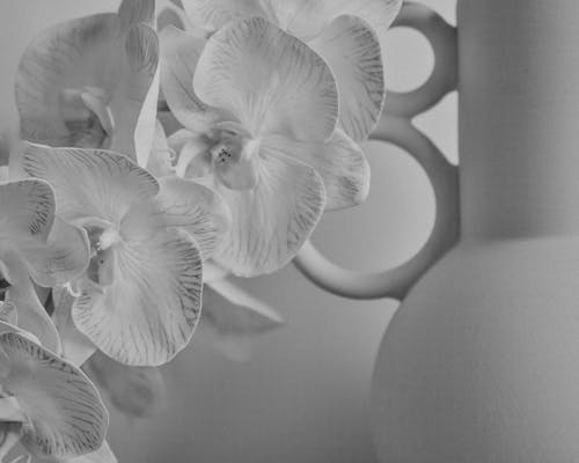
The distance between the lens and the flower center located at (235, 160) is 0.601 m.
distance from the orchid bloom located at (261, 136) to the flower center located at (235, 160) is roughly 0.014 m
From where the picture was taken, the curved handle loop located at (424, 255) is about 0.702 m away.
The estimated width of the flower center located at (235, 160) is 0.018 m.
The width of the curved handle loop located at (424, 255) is 0.077 m.
